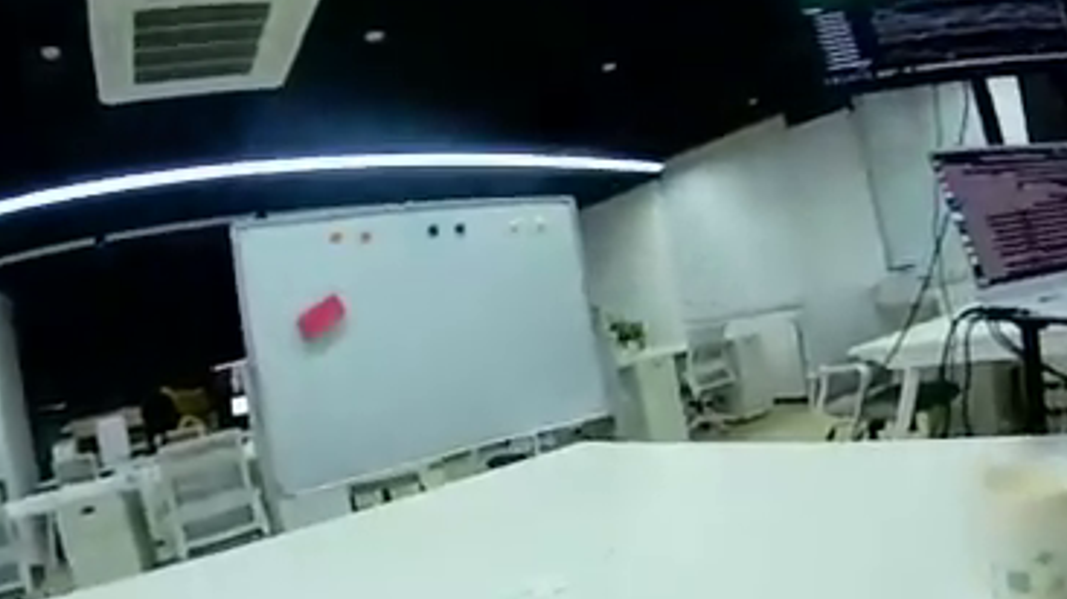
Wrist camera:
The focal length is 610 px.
- breadth of the whiteboard at pixel (463, 341): 58cm
